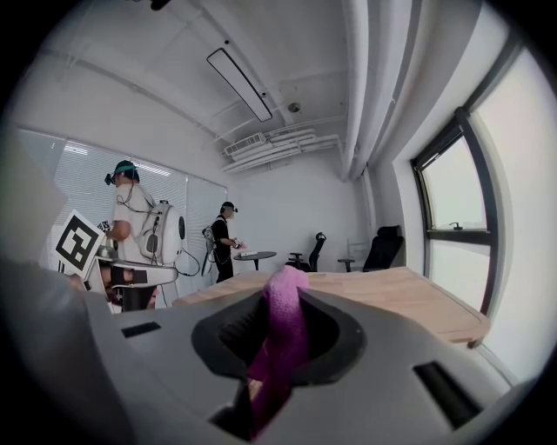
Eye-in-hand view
Input: What distance separates the surface at <347, 226> from the camera?
[A] 114 centimetres
[B] 333 centimetres
[C] 163 centimetres
[D] 233 centimetres
Output: D
Input: What's the depth to the surface at <172, 182>?
[A] 189 centimetres
[B] 98 centimetres
[C] 51 centimetres
Output: A
Input: How far is the surface at <279, 211> from where the picture was taken?
[A] 153 centimetres
[B] 286 centimetres
[C] 534 centimetres
Output: B
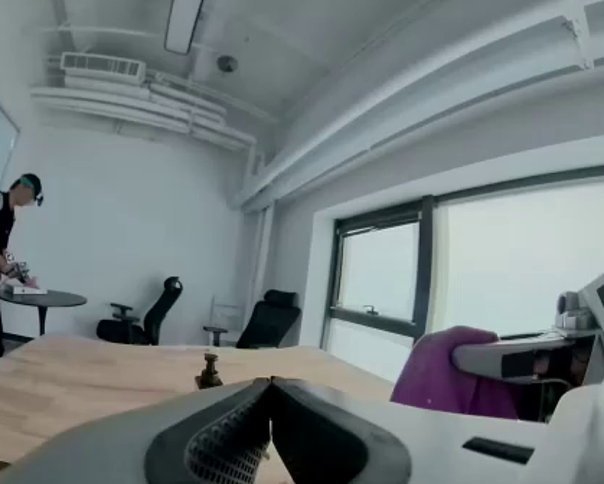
Input: What distance separates the cloth seen at <453, 373> from the camera?
[A] 69 centimetres
[B] 17 centimetres
[C] 43 centimetres
[D] 27 centimetres
Output: B
Input: What's the depth to the surface at <235, 131>?
[A] 74 centimetres
[B] 131 centimetres
[C] 414 centimetres
[D] 233 centimetres
Output: D
Input: How far is the surface at <316, 72> from where the picture was taken?
[A] 212 centimetres
[B] 359 centimetres
[C] 609 centimetres
Output: A
